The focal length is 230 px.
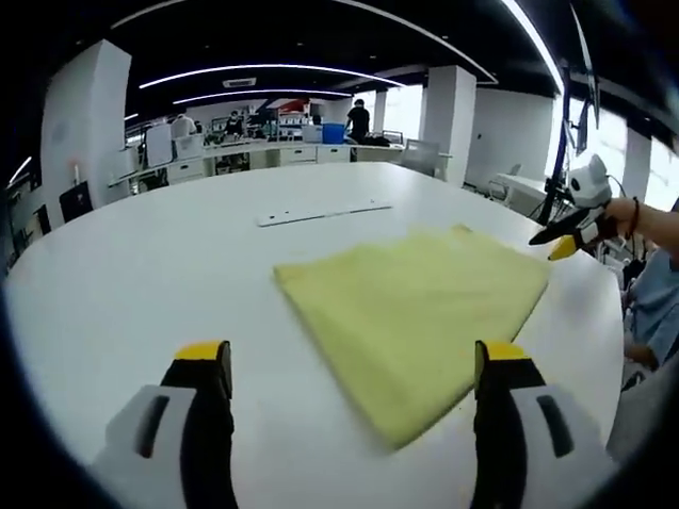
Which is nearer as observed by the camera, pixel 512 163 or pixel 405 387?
pixel 405 387

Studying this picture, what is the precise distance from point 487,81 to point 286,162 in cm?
442.7

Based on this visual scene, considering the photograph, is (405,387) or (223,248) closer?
(405,387)

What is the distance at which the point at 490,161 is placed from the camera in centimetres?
356.1

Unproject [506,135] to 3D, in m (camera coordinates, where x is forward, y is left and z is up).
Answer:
(3.037, -3.250, 2.332)

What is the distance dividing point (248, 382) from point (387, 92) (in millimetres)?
6653

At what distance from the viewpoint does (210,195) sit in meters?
0.547

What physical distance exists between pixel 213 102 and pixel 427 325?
702.0 cm

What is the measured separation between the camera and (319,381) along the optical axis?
15.2cm

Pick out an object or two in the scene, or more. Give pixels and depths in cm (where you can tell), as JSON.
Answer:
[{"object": "white table", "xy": [138, 276]}, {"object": "flat white strip", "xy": [324, 212], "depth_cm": 43.5}, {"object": "yellow garment", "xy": [415, 308], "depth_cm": 21.3}]

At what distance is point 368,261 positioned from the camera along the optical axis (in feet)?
0.933

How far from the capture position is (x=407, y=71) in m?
3.596

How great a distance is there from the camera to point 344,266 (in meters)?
0.276

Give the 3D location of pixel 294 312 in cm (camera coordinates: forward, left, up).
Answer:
(21.5, 4.5, -5.7)

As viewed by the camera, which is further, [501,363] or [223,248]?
[223,248]

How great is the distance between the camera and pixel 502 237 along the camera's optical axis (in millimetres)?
376

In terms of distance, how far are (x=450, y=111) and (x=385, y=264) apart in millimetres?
4341

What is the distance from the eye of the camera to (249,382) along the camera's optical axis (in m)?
0.145
